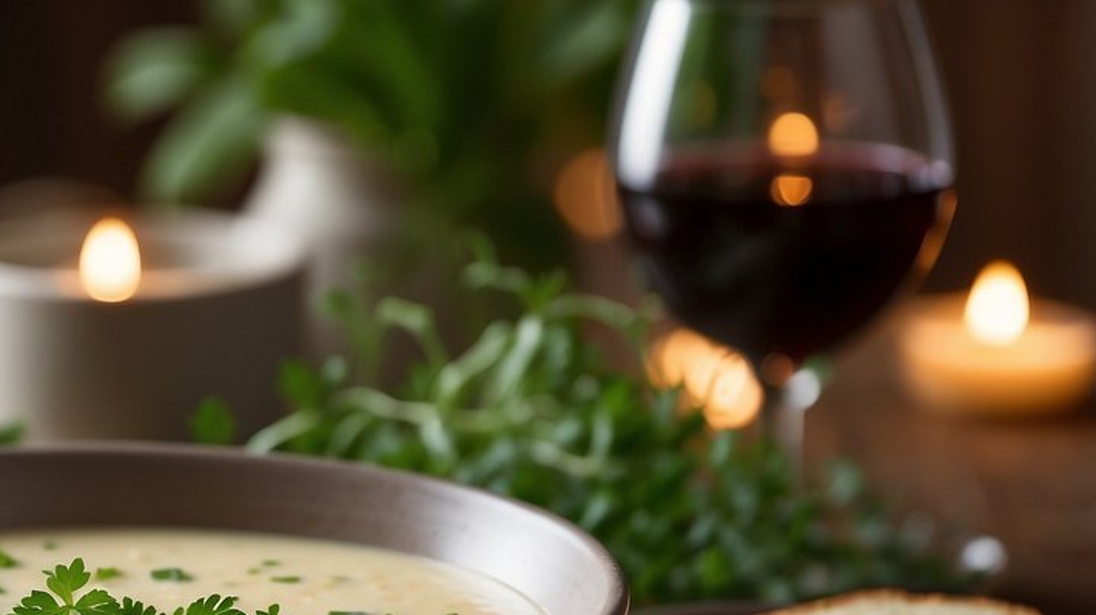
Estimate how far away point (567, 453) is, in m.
0.97
